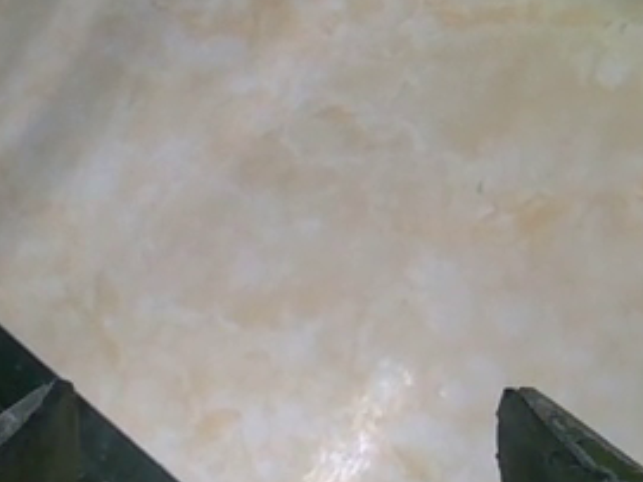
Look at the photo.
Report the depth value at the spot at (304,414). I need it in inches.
The spot at (304,414) has a depth from the camera of 17.2 in.

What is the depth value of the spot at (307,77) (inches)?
From the lens, the spot at (307,77) is about 19.7 in away.

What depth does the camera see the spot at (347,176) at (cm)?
The camera is separated from the spot at (347,176) by 46.9 cm.

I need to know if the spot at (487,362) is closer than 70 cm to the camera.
Yes.

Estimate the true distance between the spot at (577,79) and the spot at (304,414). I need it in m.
Straight-line distance, the spot at (577,79) to the spot at (304,414): 0.181 m.

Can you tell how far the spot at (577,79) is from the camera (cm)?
In camera coordinates, the spot at (577,79) has a depth of 43.0 cm.

